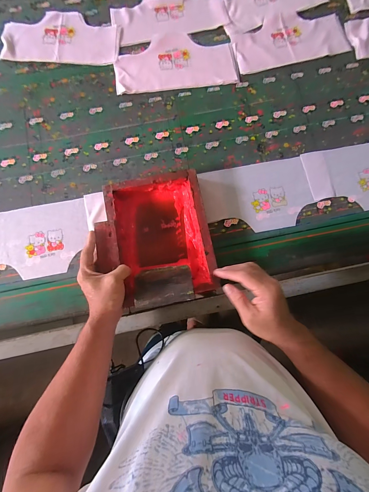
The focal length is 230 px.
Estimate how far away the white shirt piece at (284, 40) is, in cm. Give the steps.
Edges: (234, 50), (342, 26)
Real span ≈ 29.7 cm
Span in the image = √((342 − 234)² + (50 − 26)²) = 111 px
Depth = focal length × real span ÷ span in the image = 230 × 29.7 ÷ 111 = 61.5 cm
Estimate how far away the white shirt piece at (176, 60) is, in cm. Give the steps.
Edges: (114, 67), (234, 55)
Real span ≈ 31.6 cm
Span in the image = √((234 − 114)² + (67 − 55)²) = 121 px
Depth = focal length × real span ÷ span in the image = 230 × 31.6 ÷ 121 = 60.1 cm
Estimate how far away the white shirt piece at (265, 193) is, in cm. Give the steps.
Edges: (204, 208), (331, 185)
Real span ≈ 30.4 cm
Span in the image = √((331 − 204)² + (208 − 185)²) = 129 px
Depth = focal length × real span ÷ span in the image = 230 × 30.4 ÷ 129 = 54.2 cm
